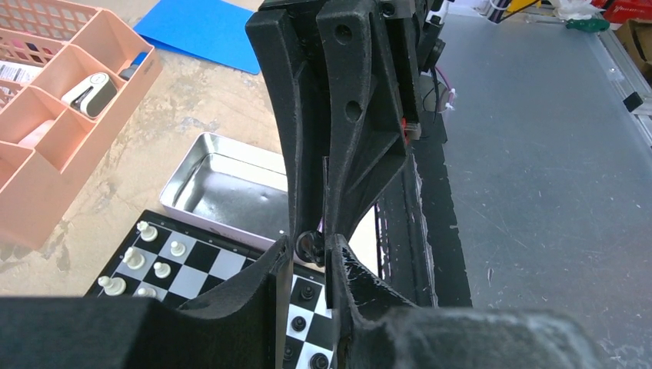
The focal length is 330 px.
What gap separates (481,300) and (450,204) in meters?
0.13

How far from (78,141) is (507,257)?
1.923ft

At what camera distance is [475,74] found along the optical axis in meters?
0.62

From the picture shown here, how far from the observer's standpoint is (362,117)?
14.9 centimetres

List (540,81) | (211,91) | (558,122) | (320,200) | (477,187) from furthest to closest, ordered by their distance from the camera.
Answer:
1. (540,81)
2. (558,122)
3. (211,91)
4. (477,187)
5. (320,200)

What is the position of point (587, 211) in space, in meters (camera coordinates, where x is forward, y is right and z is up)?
(0.492, 0.386, -0.036)

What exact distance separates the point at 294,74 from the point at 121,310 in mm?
141

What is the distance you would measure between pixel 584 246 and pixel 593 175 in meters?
0.14

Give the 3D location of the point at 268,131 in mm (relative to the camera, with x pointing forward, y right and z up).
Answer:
(507, -95, 87)

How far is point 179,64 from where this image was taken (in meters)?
0.56

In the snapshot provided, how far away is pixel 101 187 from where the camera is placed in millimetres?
427

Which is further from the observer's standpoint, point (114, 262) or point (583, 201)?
point (583, 201)

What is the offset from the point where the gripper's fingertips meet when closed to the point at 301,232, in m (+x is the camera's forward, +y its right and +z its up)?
(0.029, -0.008, 0.001)

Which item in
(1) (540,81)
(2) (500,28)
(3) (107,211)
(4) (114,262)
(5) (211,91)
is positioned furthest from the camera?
(2) (500,28)

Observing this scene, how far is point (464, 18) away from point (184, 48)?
578 millimetres

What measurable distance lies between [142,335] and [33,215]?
452 mm

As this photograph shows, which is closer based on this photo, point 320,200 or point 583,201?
point 320,200

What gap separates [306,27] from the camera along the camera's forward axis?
0.15 meters

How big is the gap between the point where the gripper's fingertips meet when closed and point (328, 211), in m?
0.02

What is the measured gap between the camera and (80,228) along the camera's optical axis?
1.302 ft

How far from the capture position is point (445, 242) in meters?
0.44

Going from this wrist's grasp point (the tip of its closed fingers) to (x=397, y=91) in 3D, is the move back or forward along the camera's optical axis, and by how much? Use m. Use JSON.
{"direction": "forward", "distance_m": 0.020}

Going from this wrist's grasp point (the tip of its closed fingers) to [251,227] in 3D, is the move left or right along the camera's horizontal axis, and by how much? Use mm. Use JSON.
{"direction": "left", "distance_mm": 95}

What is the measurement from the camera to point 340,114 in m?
0.15

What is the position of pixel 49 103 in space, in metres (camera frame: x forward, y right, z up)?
(0.405, -0.348, 0.104)

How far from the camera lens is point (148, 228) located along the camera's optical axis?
1.257ft
